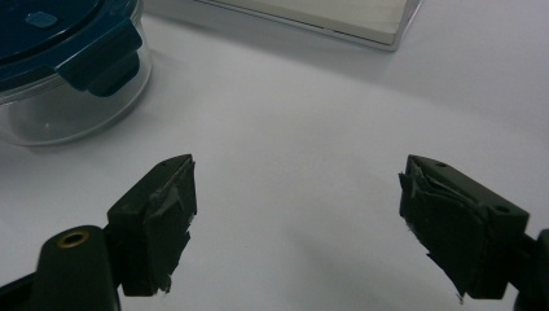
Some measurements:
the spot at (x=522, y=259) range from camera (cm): 6.1
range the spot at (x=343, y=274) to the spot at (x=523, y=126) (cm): 15.8
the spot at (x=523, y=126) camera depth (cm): 18.4
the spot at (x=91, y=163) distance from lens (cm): 18.8
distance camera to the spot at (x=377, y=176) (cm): 16.9
